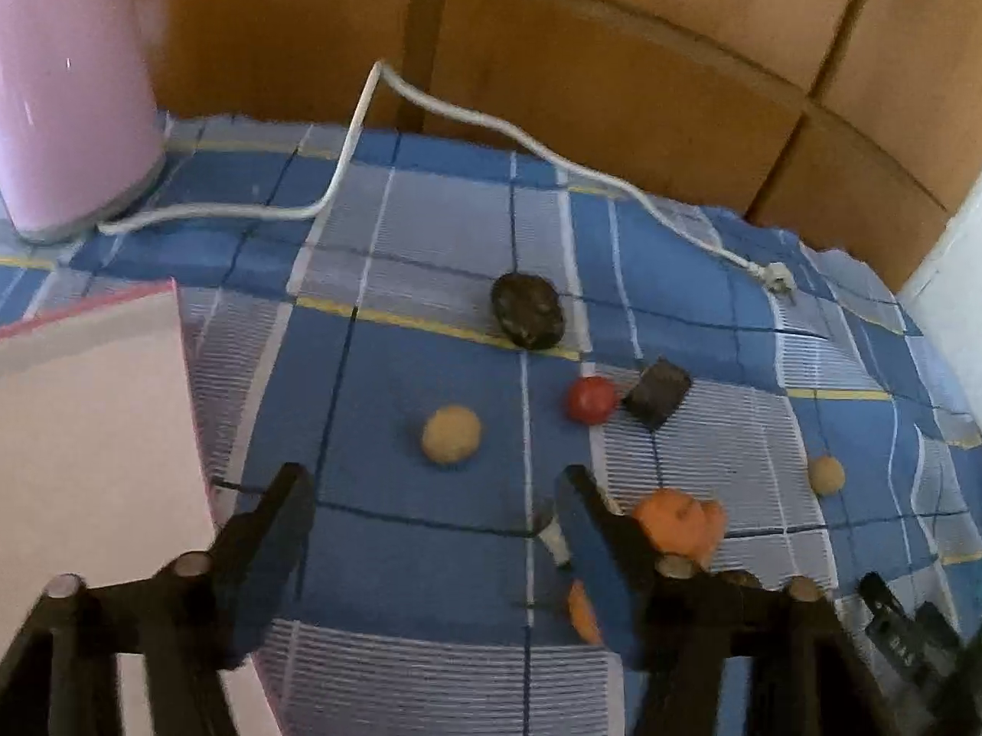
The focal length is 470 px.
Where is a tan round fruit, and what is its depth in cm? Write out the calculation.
Position in the image: (452, 435)
Endpoints: (421, 435), (481, 435)
Size in pixels = 481 - 421 = 60 px
Real size ≈ 2.7 cm
Depth = focal length · real size / size in pixels = 470 · 2.7 / 60 = 21.1 cm
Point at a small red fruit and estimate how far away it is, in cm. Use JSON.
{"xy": [592, 400], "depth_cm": 22.8}
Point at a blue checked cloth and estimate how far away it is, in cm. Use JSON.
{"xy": [405, 365], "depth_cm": 24.1}
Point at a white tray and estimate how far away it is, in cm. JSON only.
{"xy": [53, 440], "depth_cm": 17.3}
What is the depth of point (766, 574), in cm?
19.1
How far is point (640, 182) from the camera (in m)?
0.42
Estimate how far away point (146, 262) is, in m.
0.25
